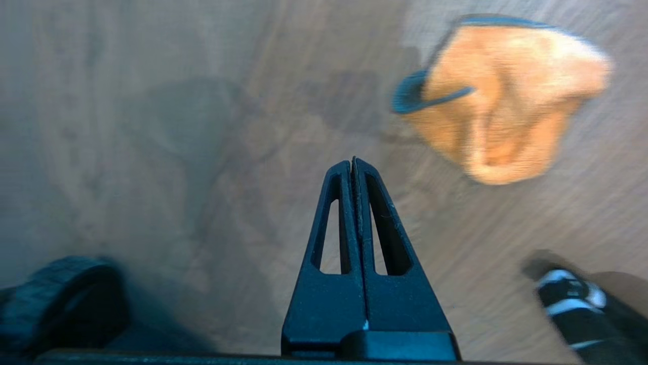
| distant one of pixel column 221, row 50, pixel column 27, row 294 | pixel column 27, row 294 |
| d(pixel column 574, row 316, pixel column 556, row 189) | 11 cm |
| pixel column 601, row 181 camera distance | 28 cm |
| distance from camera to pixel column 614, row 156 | 27 cm |
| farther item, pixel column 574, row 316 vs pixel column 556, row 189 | pixel column 556, row 189 |
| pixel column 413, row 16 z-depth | 26 cm |
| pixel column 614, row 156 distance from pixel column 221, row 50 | 36 cm |
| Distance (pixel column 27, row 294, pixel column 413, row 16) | 54 cm |
